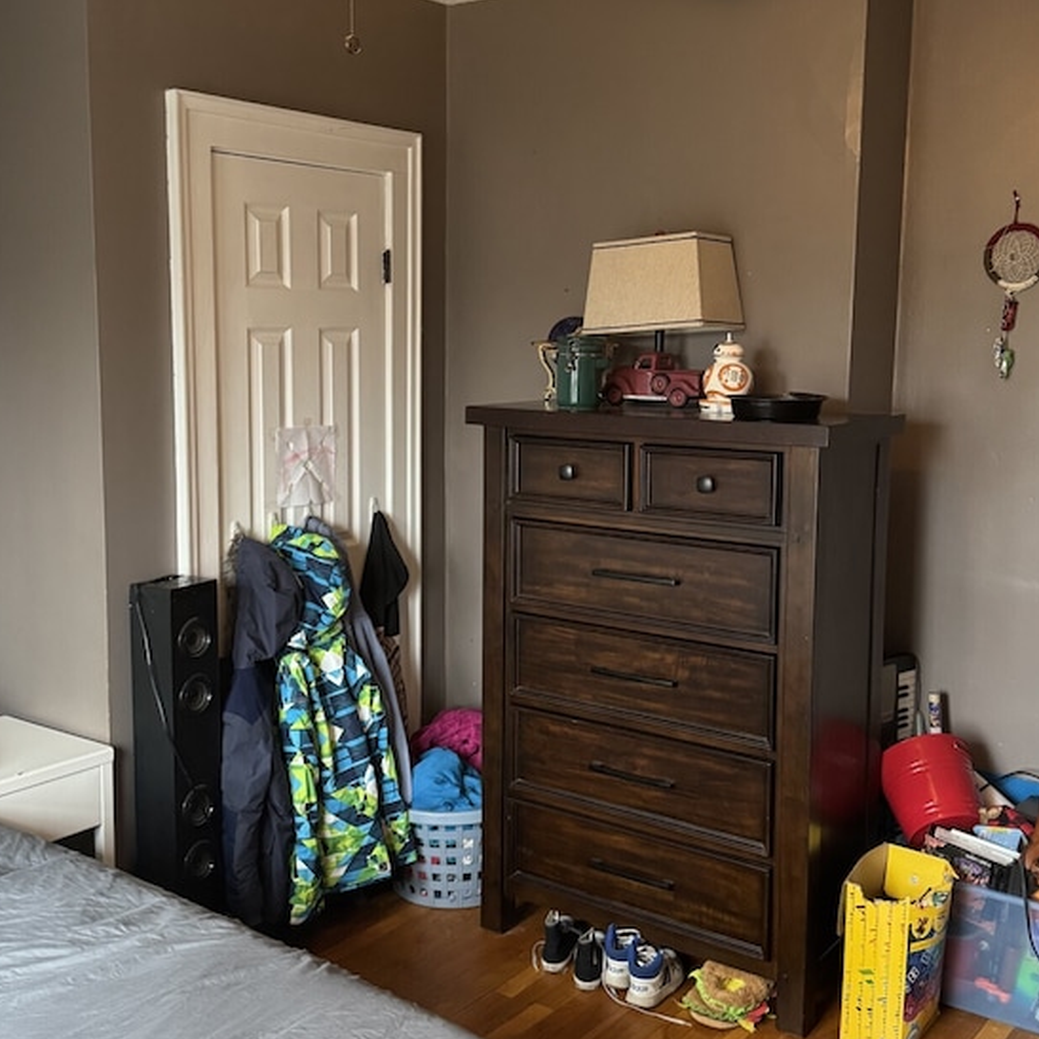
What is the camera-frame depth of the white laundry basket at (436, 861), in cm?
334.0
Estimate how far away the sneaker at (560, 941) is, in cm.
308.0
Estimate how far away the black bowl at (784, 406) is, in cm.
271.3
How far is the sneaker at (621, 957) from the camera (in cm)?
296.3
